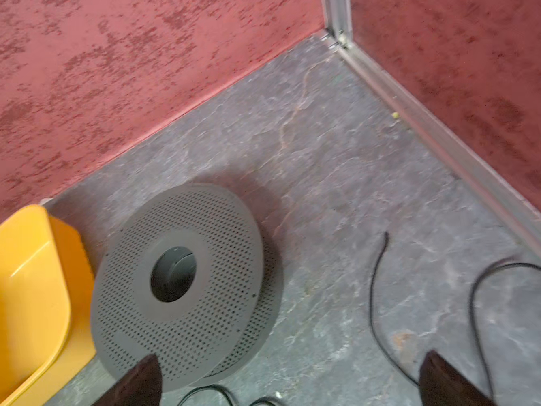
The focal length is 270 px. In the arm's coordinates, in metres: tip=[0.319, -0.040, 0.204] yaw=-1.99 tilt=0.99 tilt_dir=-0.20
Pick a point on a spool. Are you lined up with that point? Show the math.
Spool: at (223, 231)
Spot straight below the gripper: (349, 371)
Offset right in the image ≈ -0.108 m
Offset up in the image ≈ 0.119 m
Image right, in the arm's axes = (cos(yaw), sin(yaw)) = (cos(-1.99), sin(-1.99)) = (-0.407, -0.913)
Image up, in the arm's axes = (-sin(yaw), cos(yaw)) = (0.913, -0.407)
Move = offset right · image right + offset up · image up = -0.108 · (-0.407, -0.913) + 0.119 · (0.913, -0.407) = (0.153, 0.050) m
New position = tip + move = (0.319, -0.040) + (0.153, 0.050) = (0.472, 0.010) m
Length of the move = √(0.153² + 0.050²) = 0.161 m
Lined up (within 0.02 m)? 0.161 ≥ 0.02, so no
